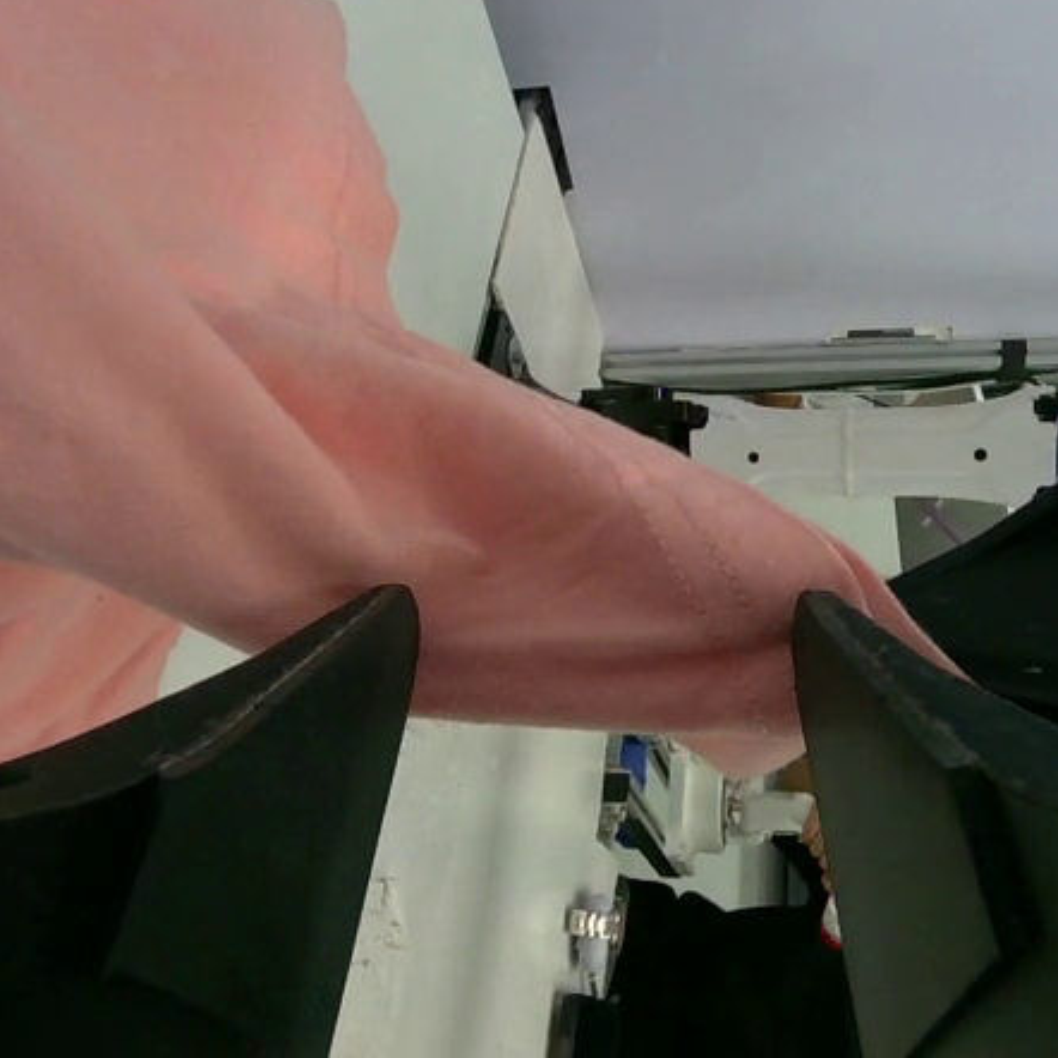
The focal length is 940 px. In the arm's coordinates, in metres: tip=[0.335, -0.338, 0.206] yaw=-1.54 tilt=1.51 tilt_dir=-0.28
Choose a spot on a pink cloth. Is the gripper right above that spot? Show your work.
Pink cloth: pixel (171, 341)
Going straight down, the gripper lands at: (603, 604)
Gap right in the picture ~ -0.039 m
Gap up in the picture ~ 0.032 m
Picture right, in the arm's axes = (cos(yaw), sin(yaw)) = (cos(-1.54), sin(-1.54)) = (0.031, -1.000)
Picture up, in the arm's axes = (-sin(yaw), cos(yaw)) = (1.000, 0.031)
Move = gap right * picture right + gap up * picture up = -0.039 * (0.031, -1.000) + 0.032 * (1.000, 0.031) = (0.031, 0.040) m
Goal = tip + move = (0.335, -0.338) + (0.031, 0.040) = (0.366, -0.298) m
Length of the move = sqrt(0.031**2 + 0.040**2) = 0.051 m
Lined up (within 0.02 m)? 0.051 >= 0.02, so no
